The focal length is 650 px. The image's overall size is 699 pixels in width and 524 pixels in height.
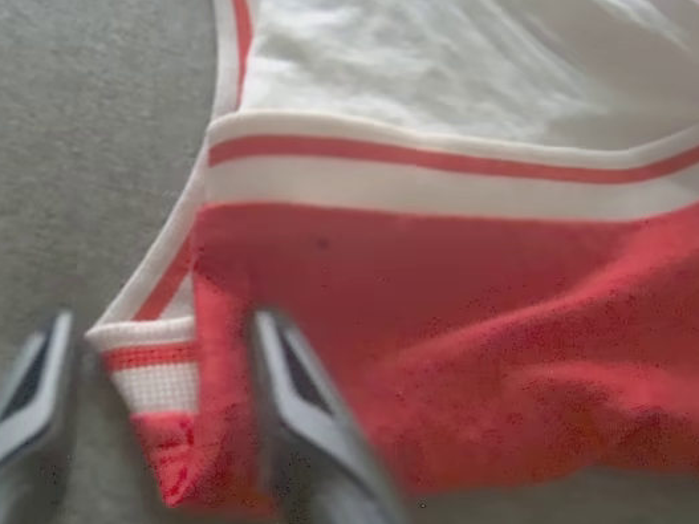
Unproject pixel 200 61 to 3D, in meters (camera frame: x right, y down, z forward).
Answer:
(-0.030, -0.042, 0.134)

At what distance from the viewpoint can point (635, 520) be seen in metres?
0.132

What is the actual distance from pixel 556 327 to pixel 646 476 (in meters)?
0.037

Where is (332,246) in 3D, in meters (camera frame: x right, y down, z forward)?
(-0.003, -0.003, 0.112)

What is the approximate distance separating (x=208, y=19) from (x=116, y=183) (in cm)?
5.3

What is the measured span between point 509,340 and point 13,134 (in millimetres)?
92

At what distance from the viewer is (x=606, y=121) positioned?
6.40 inches

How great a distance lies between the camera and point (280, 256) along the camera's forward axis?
0.109 meters

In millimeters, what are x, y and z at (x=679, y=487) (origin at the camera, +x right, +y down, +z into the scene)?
(60, 43, 141)

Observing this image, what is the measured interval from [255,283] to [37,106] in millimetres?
51

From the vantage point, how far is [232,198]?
10.7cm

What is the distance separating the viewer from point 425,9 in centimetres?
15.3

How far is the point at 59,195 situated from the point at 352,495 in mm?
67

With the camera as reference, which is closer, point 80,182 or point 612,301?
point 80,182

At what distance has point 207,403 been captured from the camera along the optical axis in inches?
3.59

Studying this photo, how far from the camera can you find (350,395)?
4.19 inches

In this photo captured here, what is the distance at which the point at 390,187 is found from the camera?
120 mm

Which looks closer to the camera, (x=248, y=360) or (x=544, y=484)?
(x=248, y=360)

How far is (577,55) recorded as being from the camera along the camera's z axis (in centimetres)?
16.9

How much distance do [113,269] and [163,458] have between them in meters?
0.032

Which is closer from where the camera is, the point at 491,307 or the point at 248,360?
the point at 248,360
